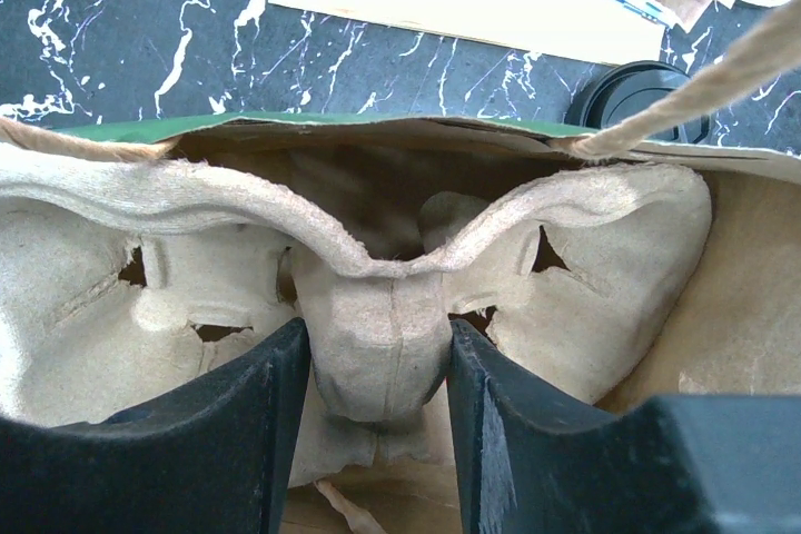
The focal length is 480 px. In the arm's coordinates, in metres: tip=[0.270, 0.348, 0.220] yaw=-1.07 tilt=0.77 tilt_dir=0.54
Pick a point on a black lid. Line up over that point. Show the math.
Black lid: pixel (640, 82)
Going straight down, the gripper lands at: (374, 329)
Gap right in the image ≈ 0.153 m
Gap up in the image ≈ 0.118 m
Image right, in the arm's axes = (cos(yaw), sin(yaw)) = (cos(-1.07), sin(-1.07)) = (0.480, -0.877)
Image up, in the arm's axes = (-sin(yaw), cos(yaw)) = (0.877, 0.480)
Move = gap right · image right + gap up · image up = 0.153 · (0.480, -0.877) + 0.118 · (0.877, 0.480) = (0.177, -0.078) m
New position = tip + move = (0.270, 0.348) + (0.177, -0.078) = (0.447, 0.270) m
Length of the move = √(0.177² + (-0.078)²) = 0.193 m
Already lined up (within 0.02 m)? 0.193 ≥ 0.02, so no
